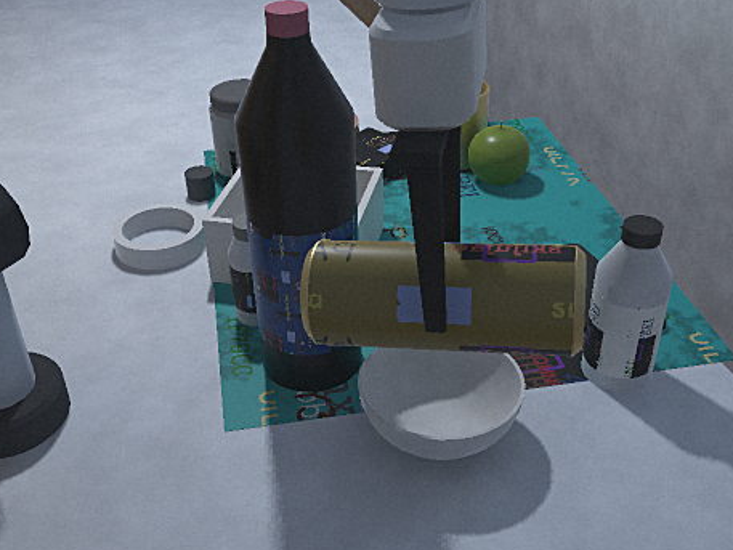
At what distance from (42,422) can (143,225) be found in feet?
1.07

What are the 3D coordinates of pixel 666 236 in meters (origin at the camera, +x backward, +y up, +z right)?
(-1.351, 0.058, 0.456)

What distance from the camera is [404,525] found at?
628 mm

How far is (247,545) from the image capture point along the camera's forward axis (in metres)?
0.61

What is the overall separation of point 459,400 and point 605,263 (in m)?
0.16

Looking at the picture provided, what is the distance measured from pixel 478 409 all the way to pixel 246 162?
27.1 cm

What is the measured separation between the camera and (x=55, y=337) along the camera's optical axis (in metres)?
0.82

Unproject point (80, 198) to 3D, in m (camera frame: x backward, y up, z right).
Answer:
(-1.039, 0.090, -0.335)

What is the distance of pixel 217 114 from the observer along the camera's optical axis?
102.1 cm

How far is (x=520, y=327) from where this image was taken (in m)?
0.41

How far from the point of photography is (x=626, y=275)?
68.5 centimetres

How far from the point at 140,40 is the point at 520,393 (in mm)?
1065

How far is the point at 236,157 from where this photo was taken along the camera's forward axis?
40.96 inches

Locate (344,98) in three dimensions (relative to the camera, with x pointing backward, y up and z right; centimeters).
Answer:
(-64.4, 12.7, -1.6)

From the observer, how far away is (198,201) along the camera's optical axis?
102.4 centimetres

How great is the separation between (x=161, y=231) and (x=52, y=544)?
425mm

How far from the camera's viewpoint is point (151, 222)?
973 millimetres
